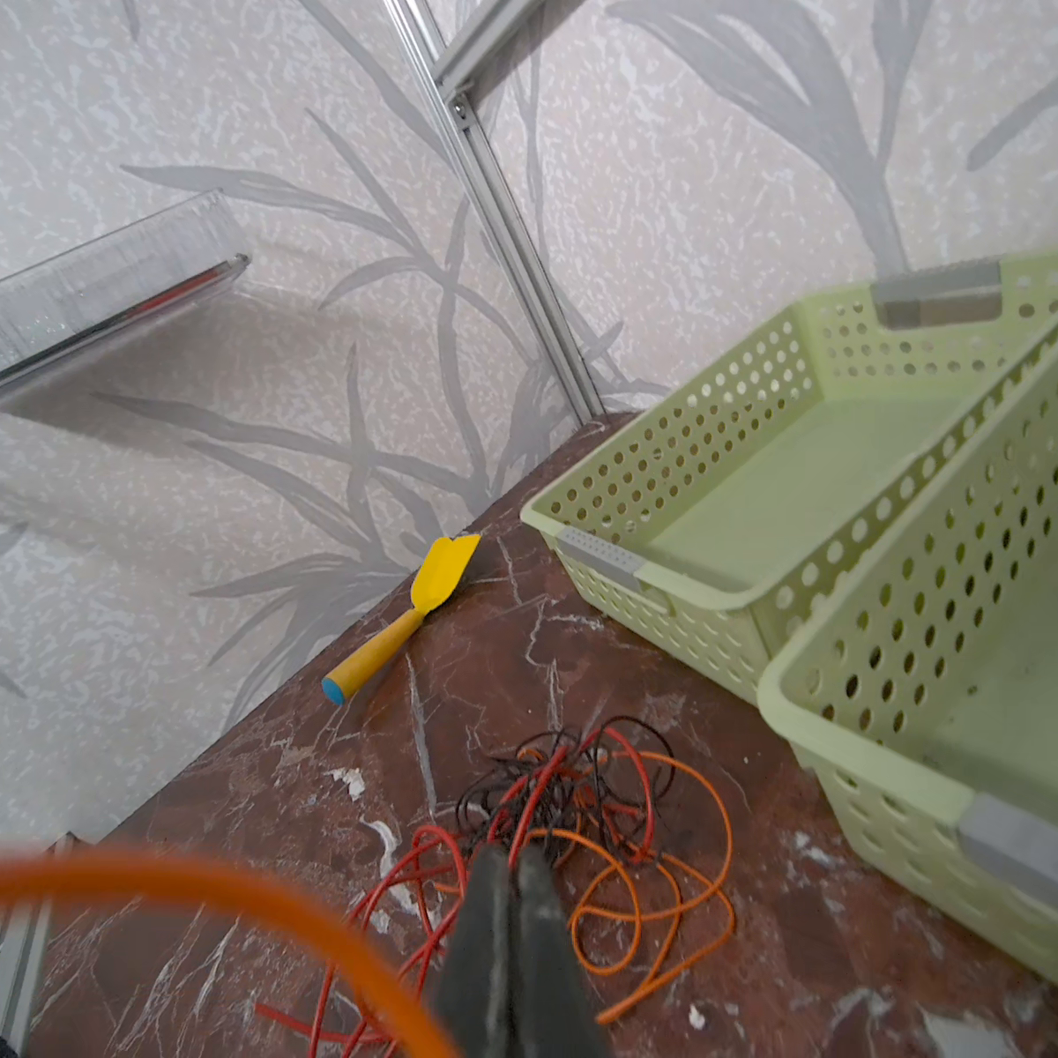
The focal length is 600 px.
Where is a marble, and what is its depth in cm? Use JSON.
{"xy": [849, 972], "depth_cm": 19.6}
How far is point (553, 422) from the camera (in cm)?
80.7
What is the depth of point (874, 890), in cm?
21.0
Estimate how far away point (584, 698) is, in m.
0.36
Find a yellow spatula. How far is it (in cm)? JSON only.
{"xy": [449, 553], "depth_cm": 59.5}
